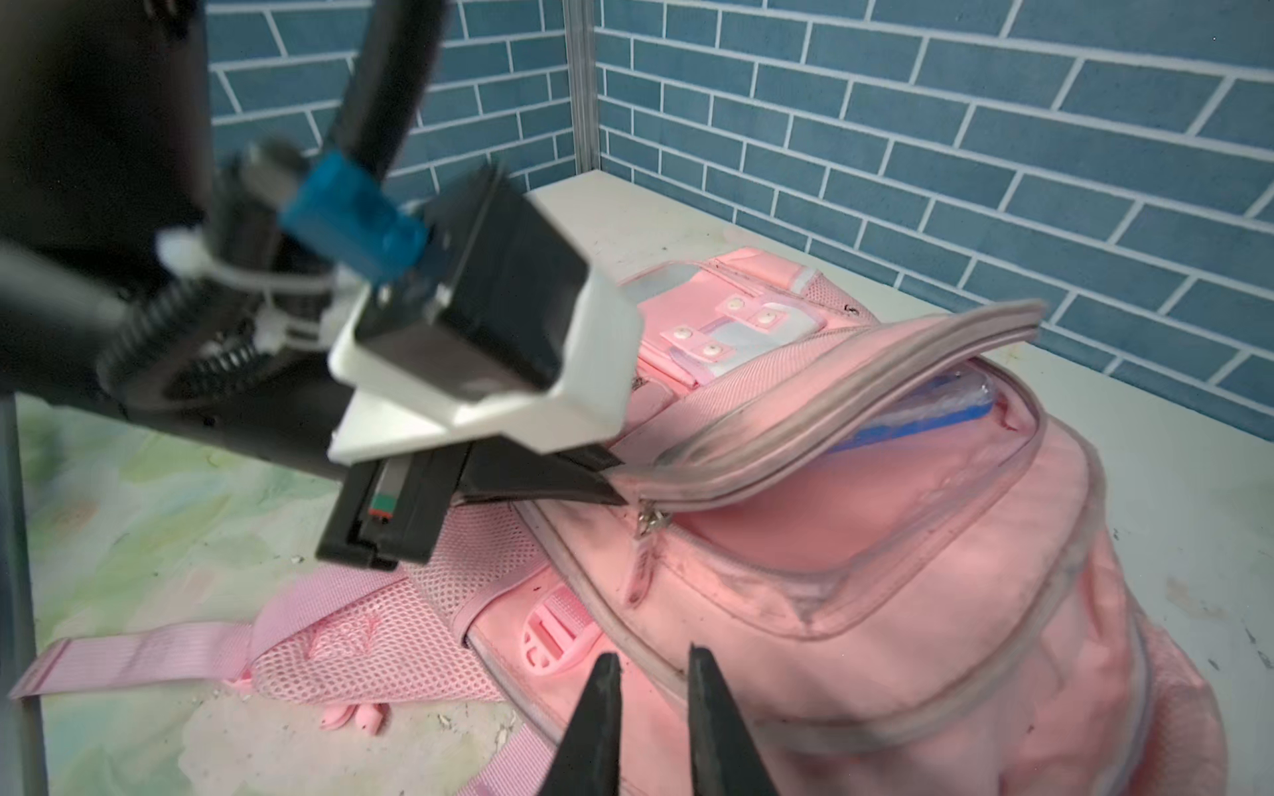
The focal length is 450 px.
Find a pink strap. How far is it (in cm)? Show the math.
Location: (201, 651)
Edge pixels: (128, 635), (132, 685)
Apparent size = √((132 − 128)² + (685 − 635)²) = 50 px
Real size ≈ 2.8 cm
Distance = focal length × real size ÷ apparent size = 450 × 2.8 ÷ 50 = 25.2 cm
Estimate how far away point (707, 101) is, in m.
0.617
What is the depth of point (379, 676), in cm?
22.0
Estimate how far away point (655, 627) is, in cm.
15.5
